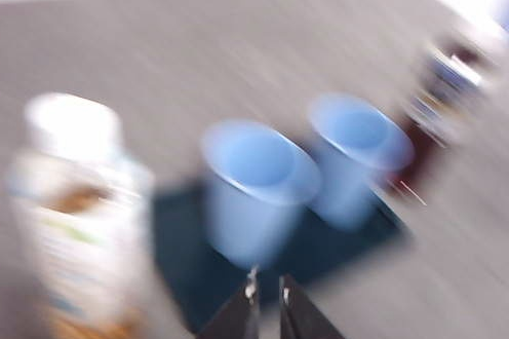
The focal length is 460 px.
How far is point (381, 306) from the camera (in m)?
0.45
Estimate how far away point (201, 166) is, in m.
0.52
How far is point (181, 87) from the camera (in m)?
0.61
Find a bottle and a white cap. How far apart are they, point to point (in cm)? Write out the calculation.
Bottle: pixel (79, 190), depth ≈ 25.4 cm
White cap: pixel (72, 127), depth ≈ 23.4 cm
Offset across the image ≈ 3.2 cm
Depth offset = 25.4 - 23.4 = 2.0 cm
Total distance = √(offset across the image² + depth offset²) = √(3.2² + 2.0²) = 3.8 cm
